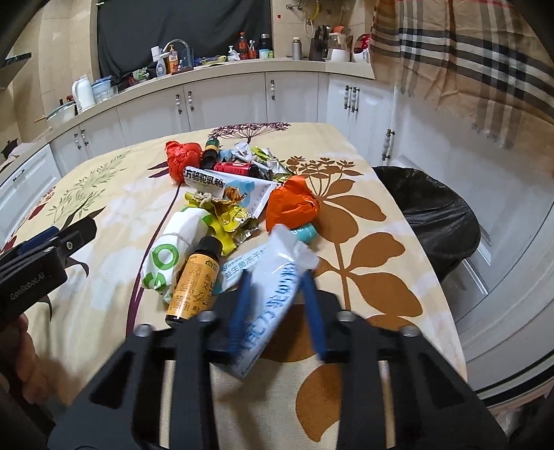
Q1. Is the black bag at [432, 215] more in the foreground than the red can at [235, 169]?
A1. no

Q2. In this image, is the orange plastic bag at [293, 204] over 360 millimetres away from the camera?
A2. no

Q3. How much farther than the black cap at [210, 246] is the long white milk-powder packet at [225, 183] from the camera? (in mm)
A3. 46

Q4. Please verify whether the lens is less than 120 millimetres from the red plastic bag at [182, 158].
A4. no

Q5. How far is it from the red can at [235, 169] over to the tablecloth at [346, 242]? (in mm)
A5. 141

